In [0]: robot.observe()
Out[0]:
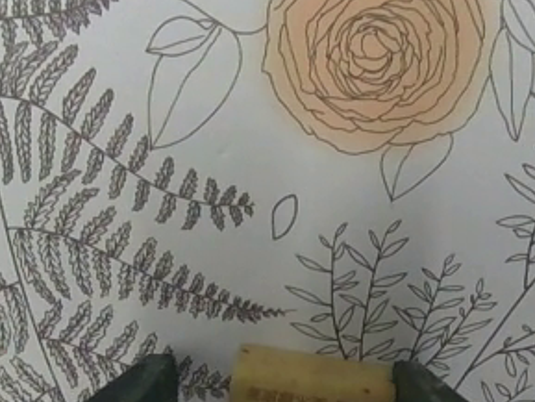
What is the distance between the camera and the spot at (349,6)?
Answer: Maybe 0.13 metres.
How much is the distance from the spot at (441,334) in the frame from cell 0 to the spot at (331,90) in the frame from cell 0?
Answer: They're about 0.05 metres apart.
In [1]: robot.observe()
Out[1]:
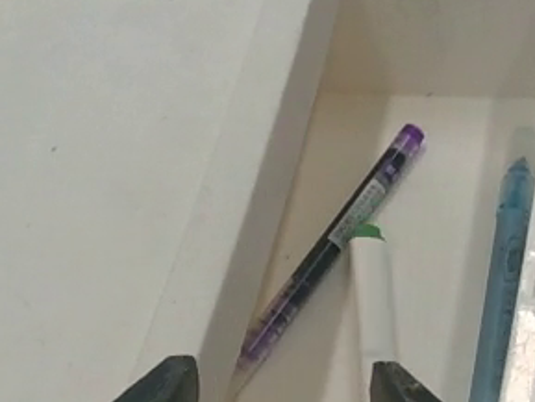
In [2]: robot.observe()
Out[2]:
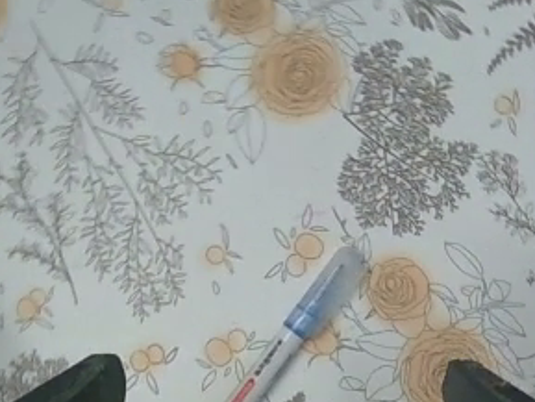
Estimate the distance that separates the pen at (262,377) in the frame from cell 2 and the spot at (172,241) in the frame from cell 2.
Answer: About 0.07 metres apart.
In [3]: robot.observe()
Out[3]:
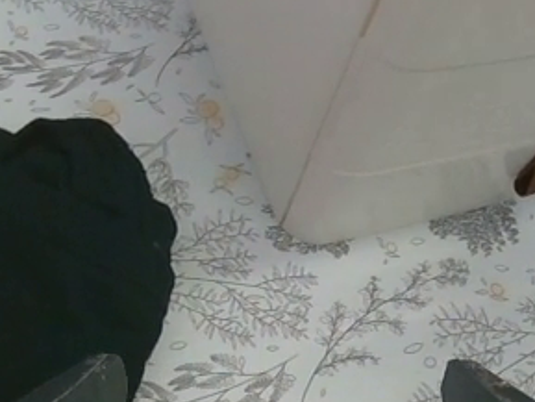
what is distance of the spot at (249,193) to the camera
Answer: I'd say 0.40 metres.
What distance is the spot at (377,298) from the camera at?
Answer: Somewhere near 0.39 metres.
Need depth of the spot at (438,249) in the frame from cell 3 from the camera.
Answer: The depth is 0.41 metres.
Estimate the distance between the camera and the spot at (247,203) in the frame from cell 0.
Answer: It's 0.14 metres away.
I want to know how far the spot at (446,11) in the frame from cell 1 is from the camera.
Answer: Roughly 0.27 metres from the viewpoint.
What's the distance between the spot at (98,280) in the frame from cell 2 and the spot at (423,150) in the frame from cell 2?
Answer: Best guess: 0.16 metres.
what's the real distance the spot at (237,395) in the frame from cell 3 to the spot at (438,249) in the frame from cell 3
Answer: It's about 0.14 metres.
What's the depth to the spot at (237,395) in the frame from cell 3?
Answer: Maybe 0.35 metres.
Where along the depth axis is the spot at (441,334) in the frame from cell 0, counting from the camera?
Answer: Approximately 0.14 metres.
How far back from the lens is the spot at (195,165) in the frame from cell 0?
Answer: Looks like 0.14 metres.
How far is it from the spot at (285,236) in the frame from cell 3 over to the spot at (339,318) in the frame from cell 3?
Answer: Approximately 0.05 metres.
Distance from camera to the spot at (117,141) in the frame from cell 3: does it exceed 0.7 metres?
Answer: no
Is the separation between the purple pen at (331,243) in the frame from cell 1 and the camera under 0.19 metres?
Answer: no
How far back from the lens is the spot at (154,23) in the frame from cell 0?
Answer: About 0.13 metres.
